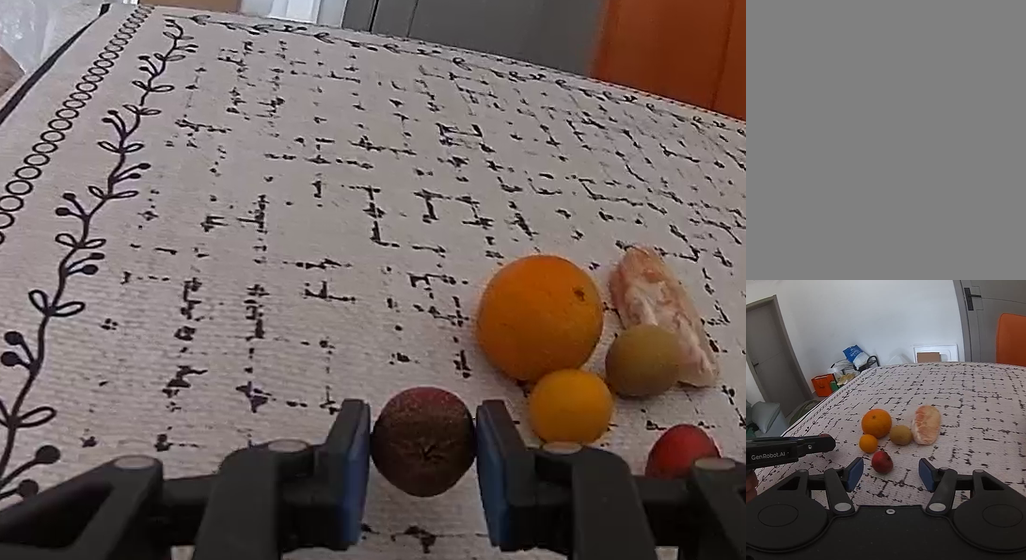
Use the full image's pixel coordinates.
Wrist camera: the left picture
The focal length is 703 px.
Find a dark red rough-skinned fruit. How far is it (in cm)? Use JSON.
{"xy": [422, 440], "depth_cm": 13.7}
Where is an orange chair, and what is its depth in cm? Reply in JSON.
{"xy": [731, 28], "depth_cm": 82.4}
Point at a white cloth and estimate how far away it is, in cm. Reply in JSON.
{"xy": [247, 225], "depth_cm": 25.3}
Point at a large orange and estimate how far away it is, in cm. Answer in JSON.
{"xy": [540, 317], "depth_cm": 20.9}
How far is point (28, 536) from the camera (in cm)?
7.3
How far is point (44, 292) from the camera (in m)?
0.19
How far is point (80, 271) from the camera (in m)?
0.21
